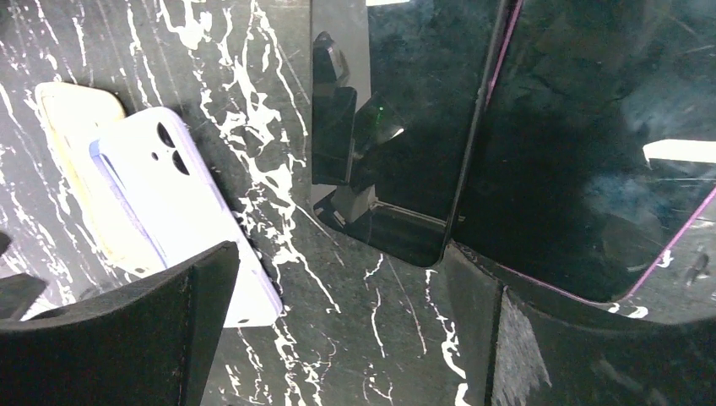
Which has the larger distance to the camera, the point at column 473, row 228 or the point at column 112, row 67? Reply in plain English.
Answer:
Between the point at column 473, row 228 and the point at column 112, row 67, the object deeper in the scene is the point at column 112, row 67.
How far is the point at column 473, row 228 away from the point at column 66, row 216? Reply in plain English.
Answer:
The straight-line distance between the point at column 473, row 228 and the point at column 66, row 216 is 0.372 metres.
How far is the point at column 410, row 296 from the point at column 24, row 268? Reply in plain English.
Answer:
The estimated distance from the point at column 24, row 268 to the point at column 410, row 296 is 0.545 metres.
